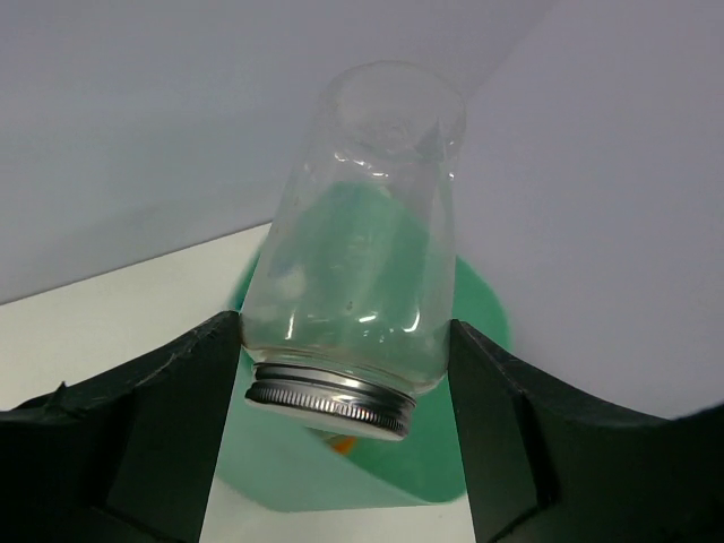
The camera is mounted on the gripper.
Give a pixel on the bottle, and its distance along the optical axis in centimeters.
(362, 260), 13.9 cm
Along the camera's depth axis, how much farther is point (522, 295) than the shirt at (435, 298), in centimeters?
No shirt in this image.
